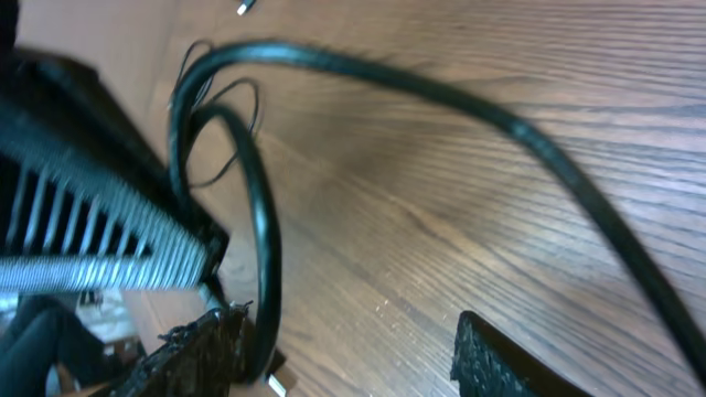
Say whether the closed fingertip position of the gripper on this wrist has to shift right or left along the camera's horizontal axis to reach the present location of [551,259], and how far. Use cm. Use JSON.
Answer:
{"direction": "right", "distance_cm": 12.8}

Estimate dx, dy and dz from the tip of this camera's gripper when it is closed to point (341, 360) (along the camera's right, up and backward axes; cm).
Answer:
(-0.8, -11.5, -23.0)

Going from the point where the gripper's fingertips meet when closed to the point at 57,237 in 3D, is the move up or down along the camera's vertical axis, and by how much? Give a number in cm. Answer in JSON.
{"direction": "up", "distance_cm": 2.3}

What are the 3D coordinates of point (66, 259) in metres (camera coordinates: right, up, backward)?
(-0.079, -0.018, -0.099)

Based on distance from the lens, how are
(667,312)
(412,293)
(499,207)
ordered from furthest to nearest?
(412,293) → (499,207) → (667,312)

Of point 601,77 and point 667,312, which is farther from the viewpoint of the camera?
point 601,77

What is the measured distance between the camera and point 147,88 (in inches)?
29.64

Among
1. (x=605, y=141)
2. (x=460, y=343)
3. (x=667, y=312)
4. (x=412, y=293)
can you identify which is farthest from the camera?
(x=412, y=293)

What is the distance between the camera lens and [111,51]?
69.2 centimetres

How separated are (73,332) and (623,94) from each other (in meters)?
1.82

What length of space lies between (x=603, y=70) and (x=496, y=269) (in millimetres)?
144

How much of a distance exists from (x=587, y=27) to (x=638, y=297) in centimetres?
17.0

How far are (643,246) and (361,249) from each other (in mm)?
202

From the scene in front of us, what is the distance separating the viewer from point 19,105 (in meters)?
0.09

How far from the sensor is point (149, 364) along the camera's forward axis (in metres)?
0.06

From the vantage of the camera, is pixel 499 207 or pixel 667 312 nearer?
pixel 667 312

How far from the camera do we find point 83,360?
141.3cm

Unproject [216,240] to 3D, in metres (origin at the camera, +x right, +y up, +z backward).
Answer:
(-0.040, -0.014, -0.107)

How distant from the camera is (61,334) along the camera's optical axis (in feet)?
4.47

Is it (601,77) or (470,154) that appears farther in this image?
(470,154)

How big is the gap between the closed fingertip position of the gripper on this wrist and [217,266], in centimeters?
4.5

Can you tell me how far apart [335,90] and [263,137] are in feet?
0.42

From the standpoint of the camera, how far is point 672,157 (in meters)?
0.20

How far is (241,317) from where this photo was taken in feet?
0.32

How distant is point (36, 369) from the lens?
1.29 meters

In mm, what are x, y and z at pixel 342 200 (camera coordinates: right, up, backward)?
(-7, -4, -351)

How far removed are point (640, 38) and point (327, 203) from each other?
26.9 cm
